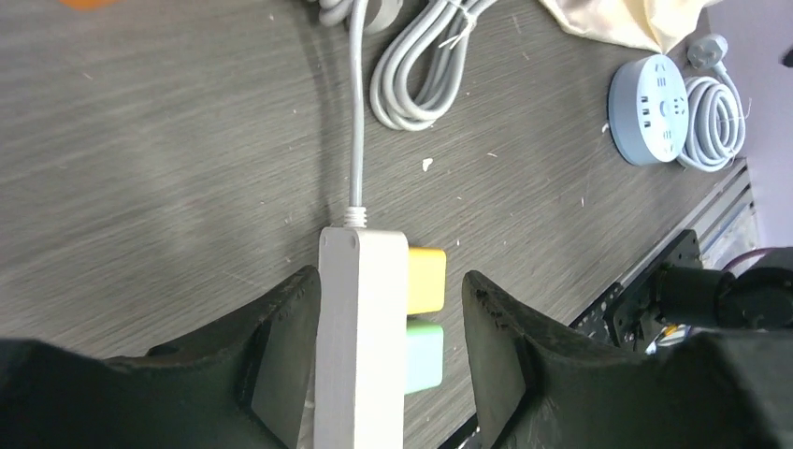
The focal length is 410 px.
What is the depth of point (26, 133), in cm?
17.1
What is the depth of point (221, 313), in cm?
21.3
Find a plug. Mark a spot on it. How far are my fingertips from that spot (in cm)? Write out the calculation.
Where the fingertips would meet: at (389, 275), depth ≈ 14.9 cm
Plug: at (709, 49), depth ≈ 47.0 cm
Forward = object depth - fingertip depth = 47.0 - 14.9 = 32.1 cm
Right of the fingertips ≈ 37.1 cm
Down from the fingertips ≈ -22.7 cm
Distance = √(forward² + right² + down²) = √(32.1² + 37.1² + (-22.7)²) = 54.1 cm
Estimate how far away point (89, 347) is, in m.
0.18
